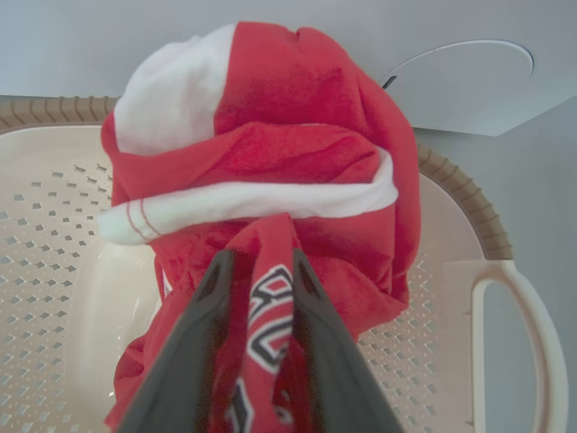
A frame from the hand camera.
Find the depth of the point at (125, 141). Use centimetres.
10.2
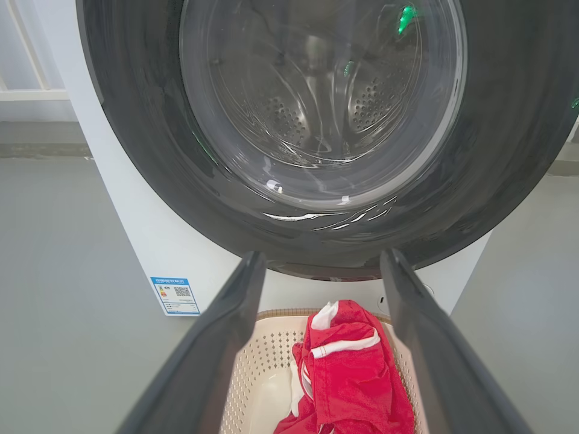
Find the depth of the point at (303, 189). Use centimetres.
43.6
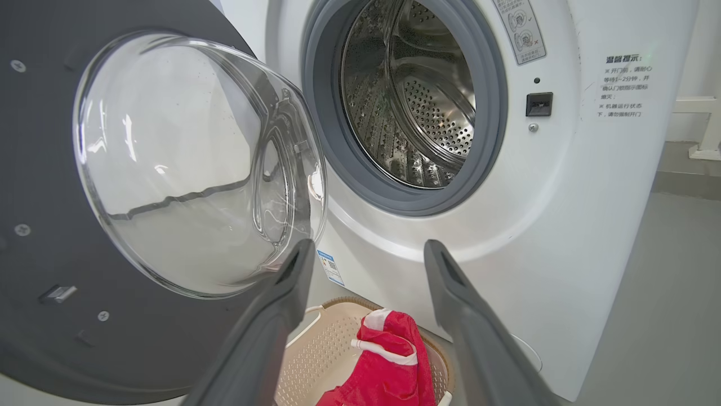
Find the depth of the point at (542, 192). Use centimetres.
29.6
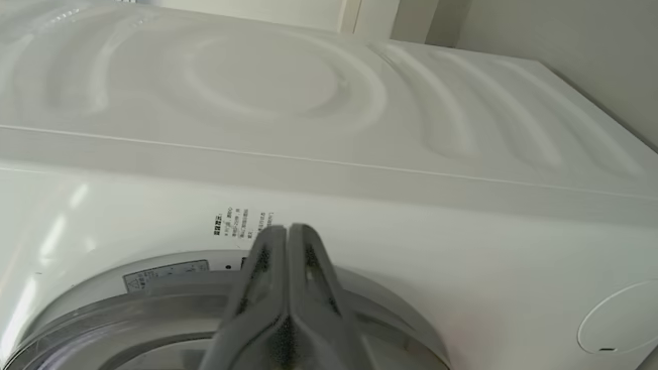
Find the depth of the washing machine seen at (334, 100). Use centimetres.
54.0
